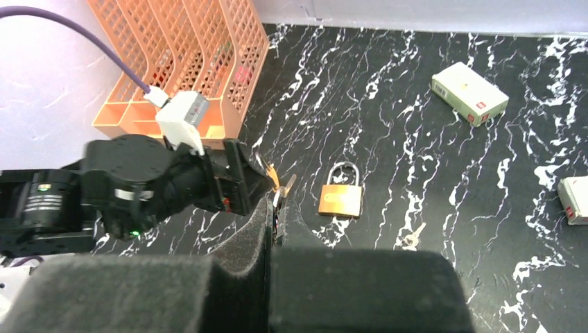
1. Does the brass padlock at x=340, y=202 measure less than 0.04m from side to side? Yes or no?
No
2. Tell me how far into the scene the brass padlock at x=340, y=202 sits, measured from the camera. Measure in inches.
19.3in
